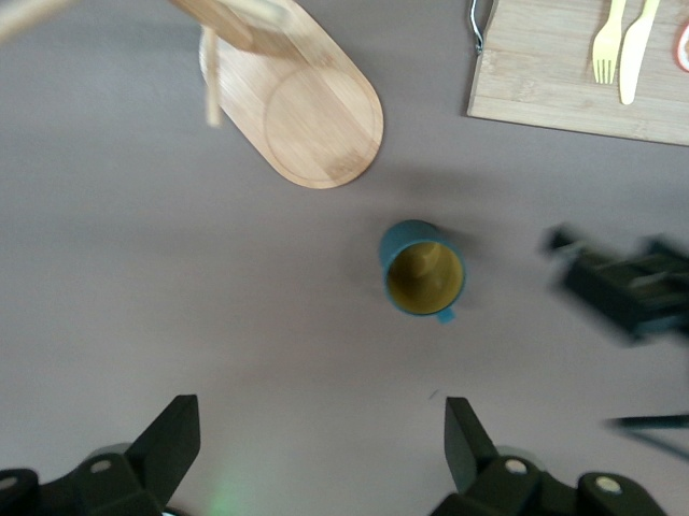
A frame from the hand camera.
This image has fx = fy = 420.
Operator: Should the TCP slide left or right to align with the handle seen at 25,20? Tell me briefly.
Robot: Looks like left.
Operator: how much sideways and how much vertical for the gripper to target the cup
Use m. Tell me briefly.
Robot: 0.101m to the right and 0.022m up in the gripper frame.
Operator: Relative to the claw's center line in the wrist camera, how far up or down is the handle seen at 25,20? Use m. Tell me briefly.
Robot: 0.176m up relative to the gripper axis.
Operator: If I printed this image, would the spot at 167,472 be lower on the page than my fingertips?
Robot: Yes.
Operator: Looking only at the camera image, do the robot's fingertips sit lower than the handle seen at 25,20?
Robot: Yes.
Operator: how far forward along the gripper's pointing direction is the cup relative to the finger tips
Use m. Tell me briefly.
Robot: 0.336m in the pointing direction.
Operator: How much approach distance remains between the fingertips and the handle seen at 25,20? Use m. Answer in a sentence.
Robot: The handle seen at 25,20 is 0.054m ahead.
